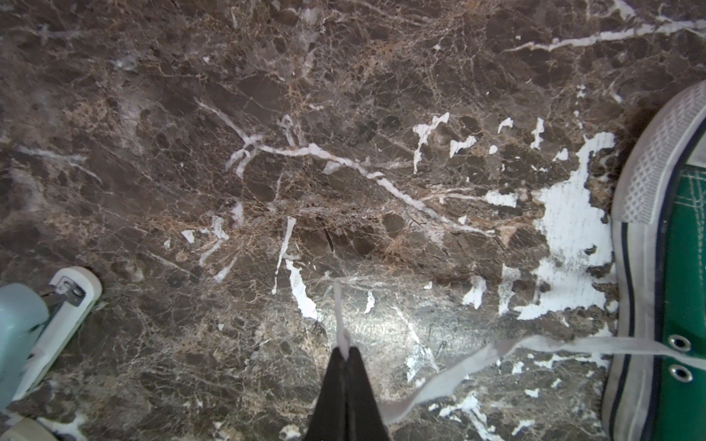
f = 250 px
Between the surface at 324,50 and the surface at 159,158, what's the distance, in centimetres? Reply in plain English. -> distance from the surface at 324,50 to the surface at 159,158 is roughly 13.7 cm
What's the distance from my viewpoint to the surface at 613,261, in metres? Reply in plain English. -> The surface at 613,261 lies at roughly 0.186 m from the camera.
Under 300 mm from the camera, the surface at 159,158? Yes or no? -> yes
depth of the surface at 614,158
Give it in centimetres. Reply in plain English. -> From the lens, the surface at 614,158 is about 18.0 cm away.
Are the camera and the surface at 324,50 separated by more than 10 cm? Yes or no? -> yes
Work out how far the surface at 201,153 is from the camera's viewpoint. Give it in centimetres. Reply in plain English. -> Seen from the camera, the surface at 201,153 lies at a depth of 17.7 cm.
